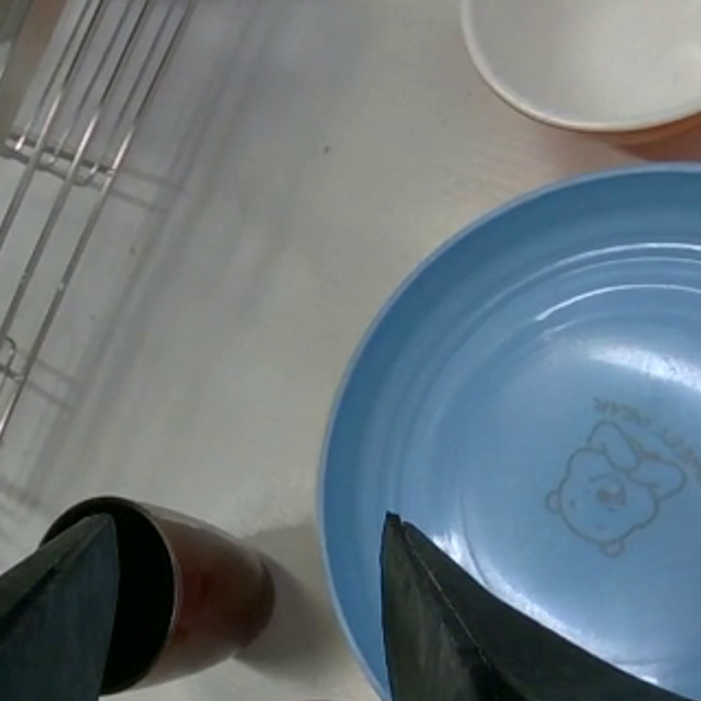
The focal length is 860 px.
> Mirror this picture across its horizontal midline: is the bowl at (621, 25) now right or left of centre?
right
> Does the right side of the frame lie nearer to the bowl at (621, 25) than the left side does?
yes
